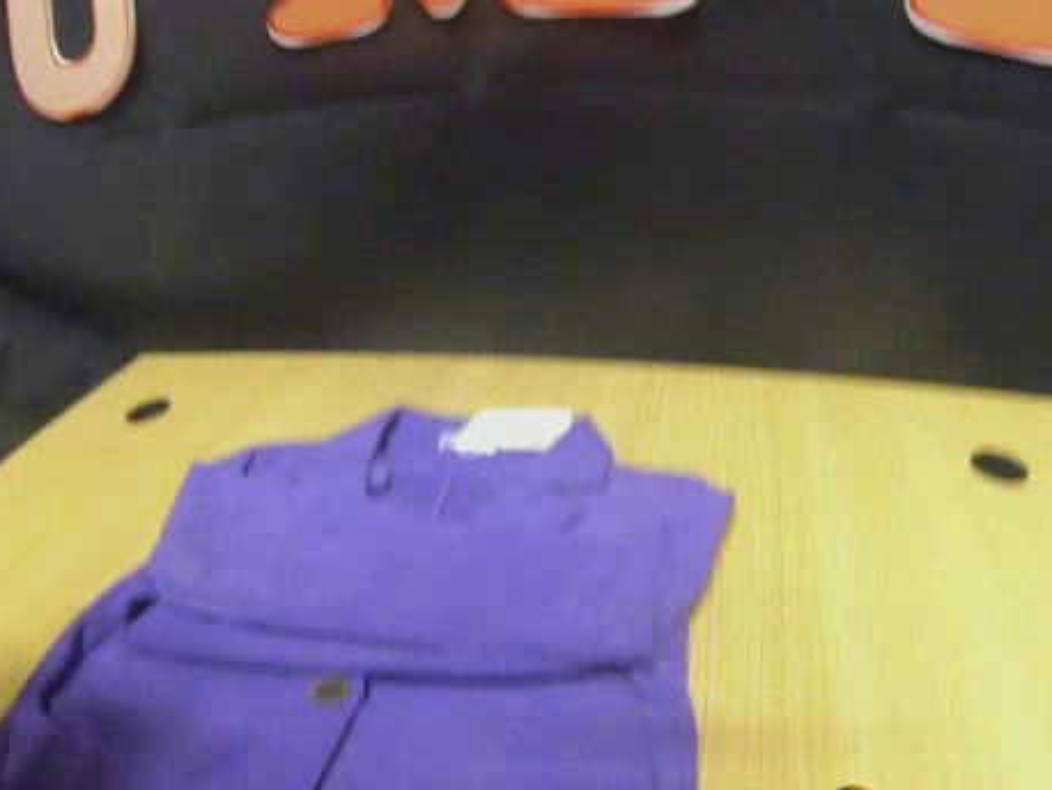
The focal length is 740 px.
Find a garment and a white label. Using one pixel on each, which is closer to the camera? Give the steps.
Garment: pixel (387, 634), depth ~ 38.4 cm
White label: pixel (508, 428), depth ~ 62.4 cm
Depths: 38.4 < 62.4
Closer: garment
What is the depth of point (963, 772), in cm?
31.9
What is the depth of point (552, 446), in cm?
59.0
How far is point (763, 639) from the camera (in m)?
0.412
